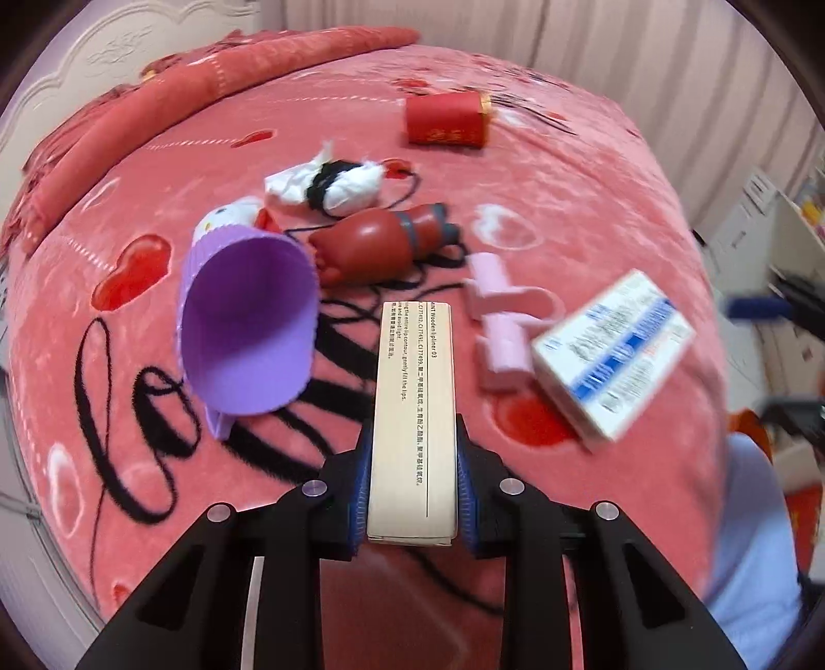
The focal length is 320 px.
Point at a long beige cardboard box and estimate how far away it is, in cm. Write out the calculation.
Pixel: (413, 406)
Edges: (373, 424), (456, 424)
Size in pixels = 456 − 373 = 83 px
Actual size ≈ 2.7 cm
Distance = focal length × actual size ÷ size in pixels = 320 × 2.7 ÷ 83 = 10.4 cm
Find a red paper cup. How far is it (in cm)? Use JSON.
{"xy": [445, 119], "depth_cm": 23.4}
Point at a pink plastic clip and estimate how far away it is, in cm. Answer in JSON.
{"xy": [502, 320], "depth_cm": 13.8}
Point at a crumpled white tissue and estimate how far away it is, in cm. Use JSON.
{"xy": [334, 190], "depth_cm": 17.1}
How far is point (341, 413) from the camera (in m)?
0.133
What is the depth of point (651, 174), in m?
0.343
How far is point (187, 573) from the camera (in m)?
0.045
